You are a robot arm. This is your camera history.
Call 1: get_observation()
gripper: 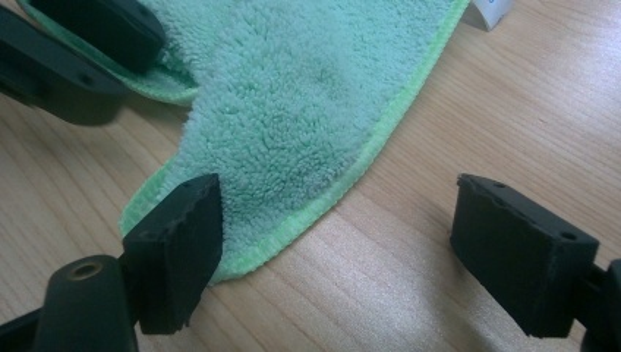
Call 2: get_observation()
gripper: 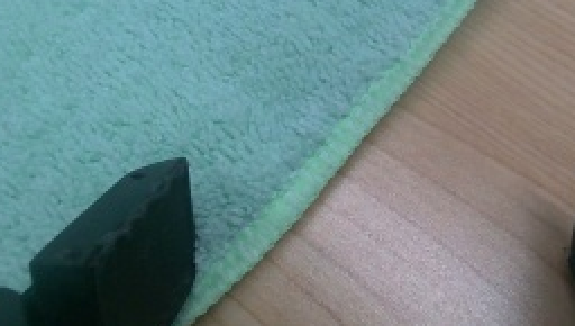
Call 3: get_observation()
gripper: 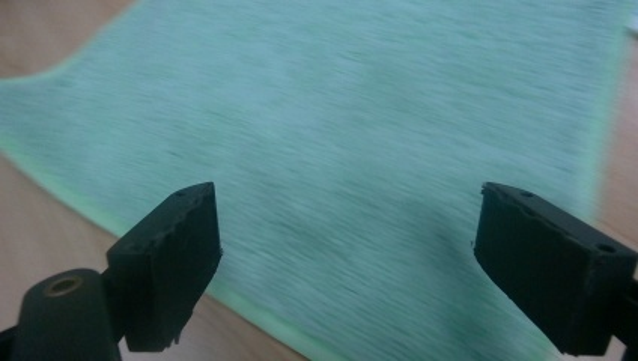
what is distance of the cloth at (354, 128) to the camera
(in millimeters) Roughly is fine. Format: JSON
{"value_mm": 145}
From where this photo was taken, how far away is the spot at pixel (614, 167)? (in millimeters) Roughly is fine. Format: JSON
{"value_mm": 127}
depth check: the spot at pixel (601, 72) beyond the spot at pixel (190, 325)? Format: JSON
{"value": true}
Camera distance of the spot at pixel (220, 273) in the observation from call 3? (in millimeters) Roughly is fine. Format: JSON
{"value_mm": 122}
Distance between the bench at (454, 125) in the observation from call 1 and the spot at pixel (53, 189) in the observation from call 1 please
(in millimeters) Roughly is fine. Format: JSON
{"value_mm": 152}
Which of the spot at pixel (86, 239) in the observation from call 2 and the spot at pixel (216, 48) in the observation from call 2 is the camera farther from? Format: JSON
{"value": "spot at pixel (216, 48) in the observation from call 2"}
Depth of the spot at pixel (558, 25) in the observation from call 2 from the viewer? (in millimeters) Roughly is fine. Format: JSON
{"value_mm": 119}
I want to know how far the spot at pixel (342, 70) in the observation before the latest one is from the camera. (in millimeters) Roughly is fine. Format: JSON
{"value_mm": 109}
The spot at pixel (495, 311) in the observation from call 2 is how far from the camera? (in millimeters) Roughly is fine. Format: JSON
{"value_mm": 93}
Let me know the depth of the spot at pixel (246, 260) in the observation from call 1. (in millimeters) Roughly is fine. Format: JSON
{"value_mm": 89}
